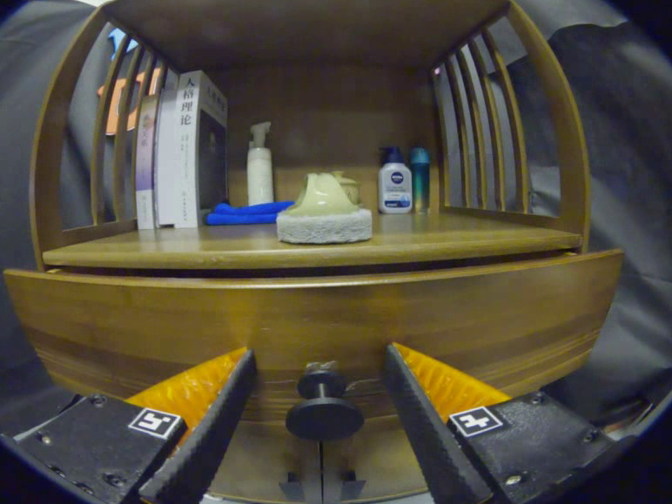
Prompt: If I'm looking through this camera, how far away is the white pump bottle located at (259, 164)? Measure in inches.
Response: 17.4 in

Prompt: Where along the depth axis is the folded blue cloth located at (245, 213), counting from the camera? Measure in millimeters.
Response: 362 mm

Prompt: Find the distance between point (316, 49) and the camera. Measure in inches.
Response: 15.1 in

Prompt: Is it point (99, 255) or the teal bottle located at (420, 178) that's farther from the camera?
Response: the teal bottle located at (420, 178)

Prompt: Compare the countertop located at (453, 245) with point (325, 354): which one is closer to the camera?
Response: point (325, 354)

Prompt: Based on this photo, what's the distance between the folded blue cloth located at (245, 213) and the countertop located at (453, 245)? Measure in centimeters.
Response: 27.8 cm

